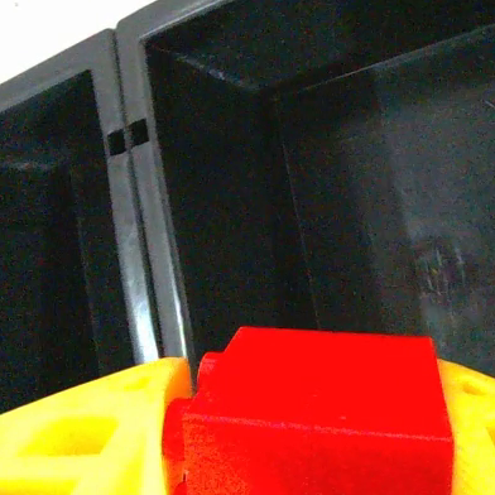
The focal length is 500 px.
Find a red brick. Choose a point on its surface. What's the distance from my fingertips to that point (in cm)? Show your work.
Where the fingertips would meet: at (303, 390), depth ≈ 9.3 cm
Red brick: at (320, 389), depth ≈ 7.1 cm
Ahead = object depth − fingertip depth = 7.1 − 9.3 = -2.2 cm
Right of the fingertips ≈ 0.2 cm
Down from the fingertips ≈ -0.9 cm
Straight-line distance = √(ahead² + right² + down²) = √((-2.2)² + 0.2² + (-0.9)²) = 2.4 cm
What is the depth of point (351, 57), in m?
0.174
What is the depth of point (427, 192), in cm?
17.7
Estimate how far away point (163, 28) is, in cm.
13.6
